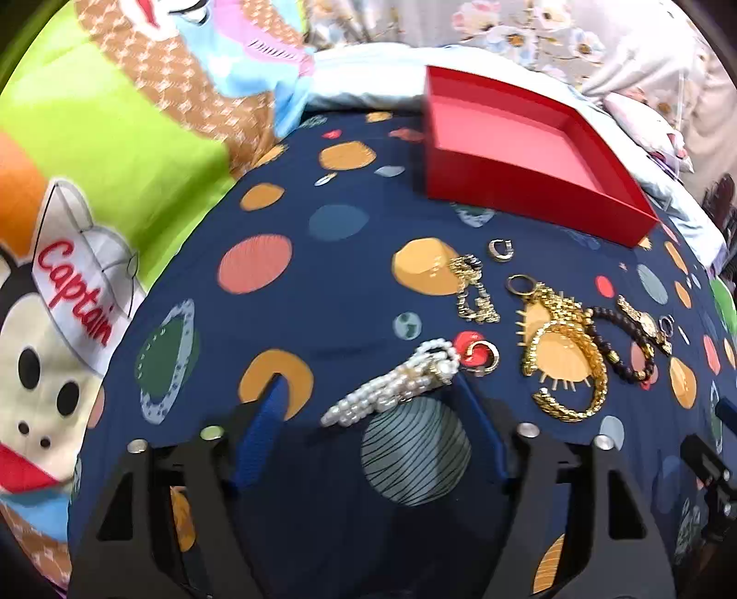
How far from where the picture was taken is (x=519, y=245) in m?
0.181

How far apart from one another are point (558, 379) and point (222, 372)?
0.573 feet

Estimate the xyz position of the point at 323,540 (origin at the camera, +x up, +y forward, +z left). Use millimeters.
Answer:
(-95, 81, 18)

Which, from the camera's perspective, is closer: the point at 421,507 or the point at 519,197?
the point at 421,507

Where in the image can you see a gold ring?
(483, 357)

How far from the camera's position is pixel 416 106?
0.328 meters

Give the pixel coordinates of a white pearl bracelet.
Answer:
[392,383]

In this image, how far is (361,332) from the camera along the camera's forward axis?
0.455 feet

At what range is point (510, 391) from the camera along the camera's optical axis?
0.121m

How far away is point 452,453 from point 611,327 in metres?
0.147

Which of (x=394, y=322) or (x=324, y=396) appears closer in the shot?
(x=324, y=396)

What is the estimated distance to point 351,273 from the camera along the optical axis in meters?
0.162

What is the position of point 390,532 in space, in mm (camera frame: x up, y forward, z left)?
(-92, 84, -9)

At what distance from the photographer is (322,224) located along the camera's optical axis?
0.615 ft

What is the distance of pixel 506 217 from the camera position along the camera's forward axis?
198 mm

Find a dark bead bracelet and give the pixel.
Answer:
(626,342)

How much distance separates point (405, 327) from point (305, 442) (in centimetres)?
7.3

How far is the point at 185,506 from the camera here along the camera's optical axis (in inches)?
3.17

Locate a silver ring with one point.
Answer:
(500, 249)

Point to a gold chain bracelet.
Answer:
(565,359)

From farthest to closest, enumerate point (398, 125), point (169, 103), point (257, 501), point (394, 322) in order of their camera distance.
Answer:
1. point (398, 125)
2. point (169, 103)
3. point (394, 322)
4. point (257, 501)

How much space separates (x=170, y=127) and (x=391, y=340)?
0.252 metres

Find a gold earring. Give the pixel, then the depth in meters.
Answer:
[475, 290], 0.157 meters
